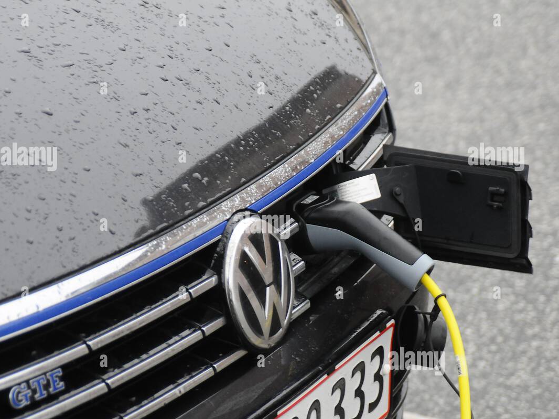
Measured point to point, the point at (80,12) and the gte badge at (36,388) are 0.55 meters apart.
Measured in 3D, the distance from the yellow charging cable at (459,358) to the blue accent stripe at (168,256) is 0.46 meters.
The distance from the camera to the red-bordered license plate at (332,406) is 1.70 meters.
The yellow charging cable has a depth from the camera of 1.73 meters.
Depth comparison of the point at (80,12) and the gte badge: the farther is the point at (80,12).
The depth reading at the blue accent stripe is 1.53 meters.
